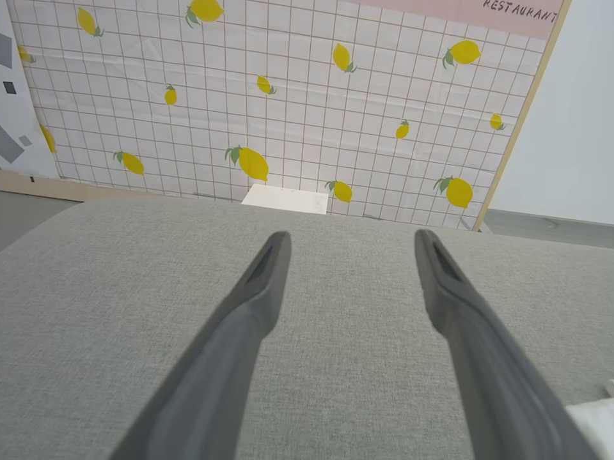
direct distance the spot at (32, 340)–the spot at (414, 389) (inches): 10.5
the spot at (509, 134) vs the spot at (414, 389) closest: spot at (414, 389)
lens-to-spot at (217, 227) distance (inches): 14.3
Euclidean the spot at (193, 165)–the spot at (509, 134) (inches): 34.1
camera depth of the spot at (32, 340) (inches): 9.1
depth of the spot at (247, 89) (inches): 30.6
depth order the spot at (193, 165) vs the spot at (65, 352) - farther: spot at (193, 165)
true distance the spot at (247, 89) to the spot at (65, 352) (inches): 27.7
